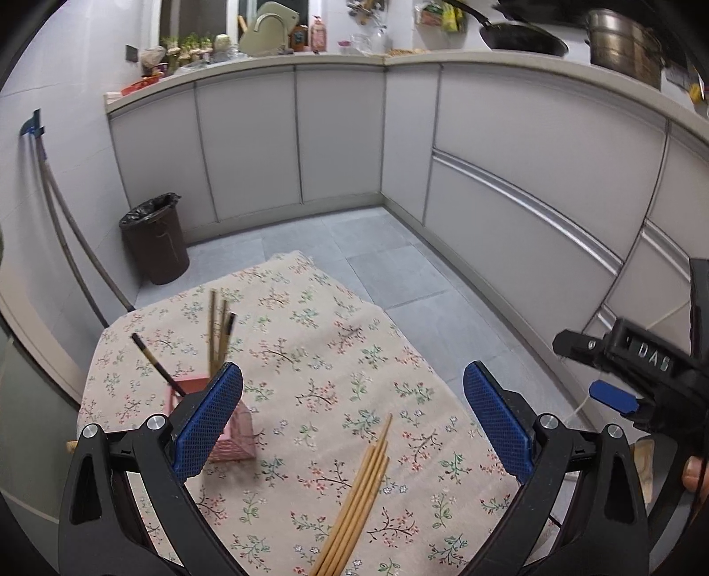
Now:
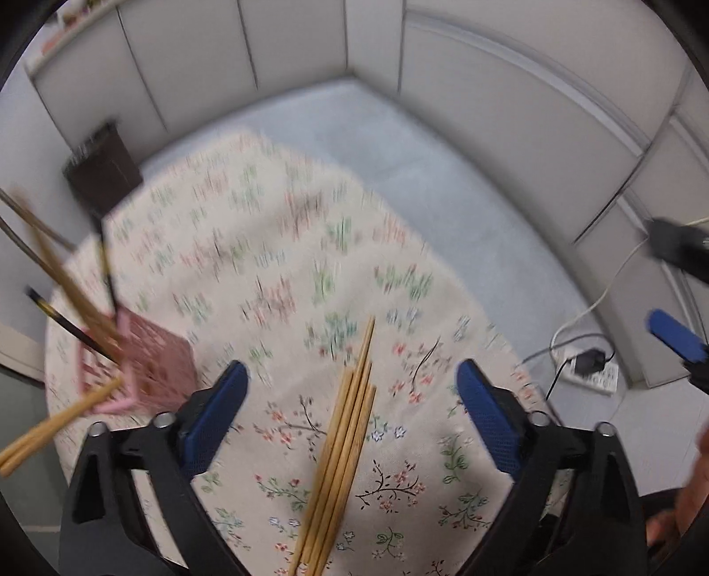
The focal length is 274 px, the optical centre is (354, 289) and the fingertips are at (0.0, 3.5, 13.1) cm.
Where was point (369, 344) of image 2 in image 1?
[387, 430]
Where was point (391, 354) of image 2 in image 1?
[402, 437]
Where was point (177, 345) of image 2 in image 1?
[242, 415]
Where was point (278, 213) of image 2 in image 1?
[329, 334]
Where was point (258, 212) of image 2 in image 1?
[313, 330]
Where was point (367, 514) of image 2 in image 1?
[373, 547]
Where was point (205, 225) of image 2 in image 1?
[270, 331]
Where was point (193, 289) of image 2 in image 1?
[258, 377]
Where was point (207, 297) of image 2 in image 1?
[269, 384]
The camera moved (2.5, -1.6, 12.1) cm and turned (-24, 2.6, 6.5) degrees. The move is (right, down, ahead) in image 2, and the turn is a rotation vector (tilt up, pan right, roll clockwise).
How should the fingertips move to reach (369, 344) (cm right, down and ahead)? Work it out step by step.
Match in image 1: (387, 430)
Lens distortion: too large to triangulate
Depth ≈ 23.2 cm
Right of the camera = (x - centre x) * depth / focal length = (369 - 354) * 23.2 / 274 = 1.3 cm
Down from the camera = (y - centre y) * depth / focal length = (344 - 289) * 23.2 / 274 = 4.7 cm
Offset = (right, down, depth) - fingertips = (1.3, 4.7, 23.2) - (0.0, 3.5, 13.1) = (1.3, 1.2, 10.1) cm
Is that point where the fingertips would close? no
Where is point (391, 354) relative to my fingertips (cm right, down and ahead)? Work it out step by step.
Match in image 1: (402, 437)
Lens distortion: too large to triangulate
Depth ≈ 22.9 cm
Right of the camera ≈ 3.2 cm
Down from the camera ≈ 5.6 cm
Offset = (right, down, depth) - fingertips = (3.2, 5.6, 22.9) - (0.0, 3.5, 13.1) = (3.2, 2.1, 9.8) cm
Is that point where the fingertips would close? no
